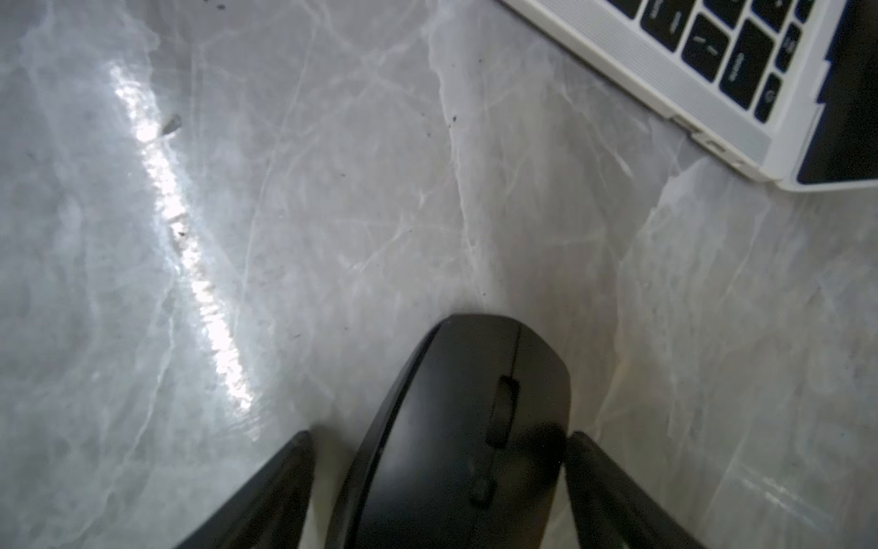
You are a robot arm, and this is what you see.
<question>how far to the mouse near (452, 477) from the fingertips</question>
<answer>Approximately 0.6 in.</answer>
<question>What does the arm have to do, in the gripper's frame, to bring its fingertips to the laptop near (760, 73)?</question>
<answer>4.6 in to the right, 3.9 in up, 2.7 in forward.</answer>
